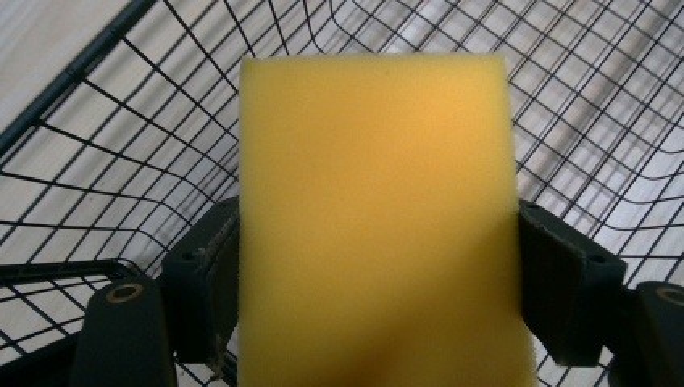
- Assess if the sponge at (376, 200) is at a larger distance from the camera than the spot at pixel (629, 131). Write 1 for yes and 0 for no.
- 0
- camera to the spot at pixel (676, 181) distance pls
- About 14.2 cm from the camera.
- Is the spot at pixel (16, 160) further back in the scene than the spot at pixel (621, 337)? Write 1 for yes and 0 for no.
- 1
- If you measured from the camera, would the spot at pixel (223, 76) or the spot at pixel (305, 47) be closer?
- It's the spot at pixel (223, 76).
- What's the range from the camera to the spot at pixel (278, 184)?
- The camera is 7.9 cm from the spot at pixel (278, 184).
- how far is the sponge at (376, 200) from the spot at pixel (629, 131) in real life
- It comes to 13.2 cm.
